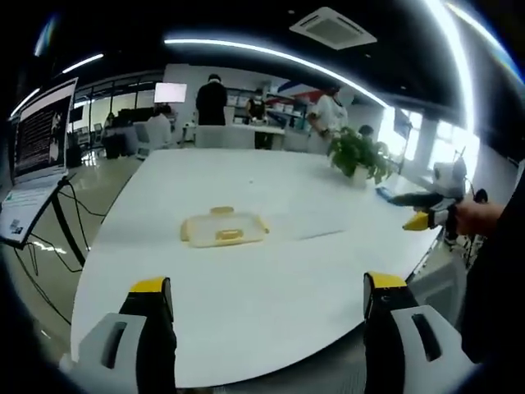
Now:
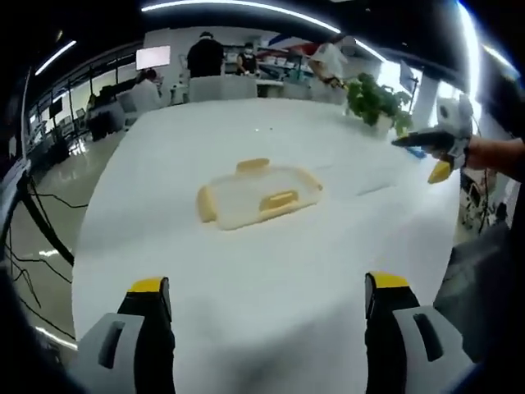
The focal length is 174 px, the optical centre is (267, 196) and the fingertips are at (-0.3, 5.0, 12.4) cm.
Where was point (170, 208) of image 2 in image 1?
[163, 228]
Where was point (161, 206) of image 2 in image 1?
[157, 226]
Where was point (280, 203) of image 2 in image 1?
[229, 237]
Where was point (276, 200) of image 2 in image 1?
[226, 234]
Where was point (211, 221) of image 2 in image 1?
[186, 241]
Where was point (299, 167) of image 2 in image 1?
[256, 214]
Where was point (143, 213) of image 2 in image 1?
[145, 228]
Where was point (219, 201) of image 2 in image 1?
[193, 229]
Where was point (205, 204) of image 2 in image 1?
[184, 230]
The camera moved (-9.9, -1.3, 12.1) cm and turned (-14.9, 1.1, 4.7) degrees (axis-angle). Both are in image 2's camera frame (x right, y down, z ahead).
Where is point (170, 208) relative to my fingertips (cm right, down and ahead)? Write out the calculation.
Same point in image 1: (163, 228)
Lens distortion: too large to triangulate
Estimated depth ≈ 23.2 cm
Right of the camera ≈ -14.7 cm
Down from the camera ≈ 1.7 cm
From the fingertips = (right, down, depth) − fingertips = (-14.7, 1.7, 23.2) − (-0.3, 5.0, 12.4) = (-14.4, -3.3, 10.8) cm
Would the fingertips close on that exact spot? no
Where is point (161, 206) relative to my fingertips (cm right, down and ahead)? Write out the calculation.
Same point in image 1: (157, 226)
Lens distortion: too large to triangulate
Estimated depth ≈ 23.2 cm
Right of the camera ≈ -16.4 cm
Down from the camera ≈ 1.5 cm
From the fingertips = (right, down, depth) − fingertips = (-16.4, 1.5, 23.2) − (-0.3, 5.0, 12.4) = (-16.1, -3.5, 10.8) cm
Would the fingertips close on that exact spot? no
